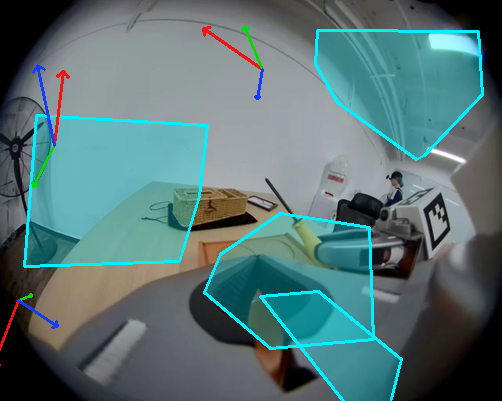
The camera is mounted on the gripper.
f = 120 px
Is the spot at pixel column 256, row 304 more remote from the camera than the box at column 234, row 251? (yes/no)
No
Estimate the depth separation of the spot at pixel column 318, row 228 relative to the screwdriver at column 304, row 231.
Depth difference is 17.9 inches.
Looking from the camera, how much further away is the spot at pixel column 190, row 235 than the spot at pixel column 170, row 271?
Approximately 5.1 inches.
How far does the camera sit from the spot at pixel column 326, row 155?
Estimated at 48.1 inches.
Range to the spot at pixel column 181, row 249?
Close to 10.8 inches.
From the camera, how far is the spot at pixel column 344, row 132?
It's 48.2 inches away.
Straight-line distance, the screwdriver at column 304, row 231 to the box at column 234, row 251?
Straight line: 6.0 inches.
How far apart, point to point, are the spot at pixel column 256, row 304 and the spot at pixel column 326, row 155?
Approximately 60.7 inches.
